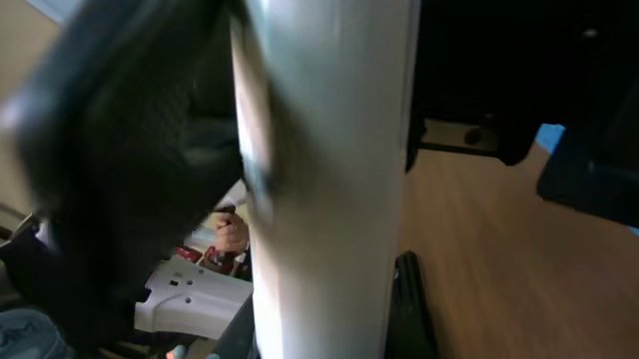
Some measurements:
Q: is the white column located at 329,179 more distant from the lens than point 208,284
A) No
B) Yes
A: A)
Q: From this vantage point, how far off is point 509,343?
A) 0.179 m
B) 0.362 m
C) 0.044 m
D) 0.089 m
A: B)
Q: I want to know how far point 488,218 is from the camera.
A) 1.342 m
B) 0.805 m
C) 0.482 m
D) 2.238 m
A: C)
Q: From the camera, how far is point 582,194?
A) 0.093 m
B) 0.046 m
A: A)
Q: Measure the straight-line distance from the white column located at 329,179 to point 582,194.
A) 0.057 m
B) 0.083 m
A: B)
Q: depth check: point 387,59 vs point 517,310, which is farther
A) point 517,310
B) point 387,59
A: A)
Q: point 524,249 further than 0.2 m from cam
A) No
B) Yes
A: B)
